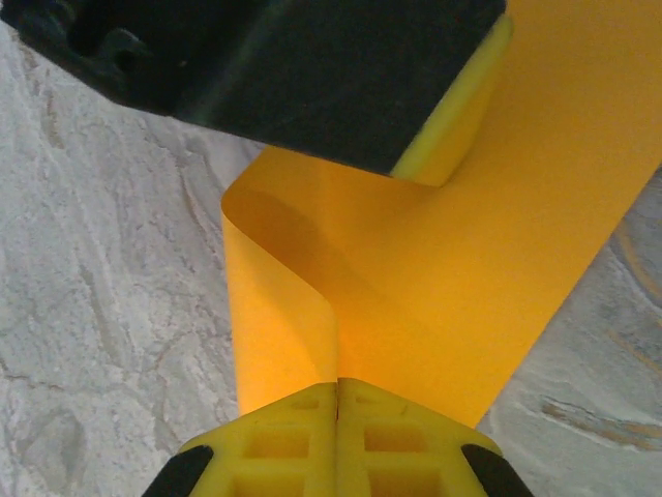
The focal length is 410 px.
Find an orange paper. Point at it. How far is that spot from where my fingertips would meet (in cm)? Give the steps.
Where the fingertips would meet: at (336, 402), depth ≈ 9.3 cm
Orange paper: at (417, 290), depth ≈ 10.8 cm
Ahead = object depth - fingertip depth = 10.8 - 9.3 = 1.5 cm
Right of the fingertips ≈ 2.2 cm
Down from the fingertips ≈ -2.4 cm
Distance = sqrt(ahead^2 + right^2 + down^2) = sqrt(1.5^2 + 2.2^2 + (-2.4)^2) = 3.6 cm
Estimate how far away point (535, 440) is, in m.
0.09
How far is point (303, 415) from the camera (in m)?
0.07
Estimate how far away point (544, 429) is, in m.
0.09
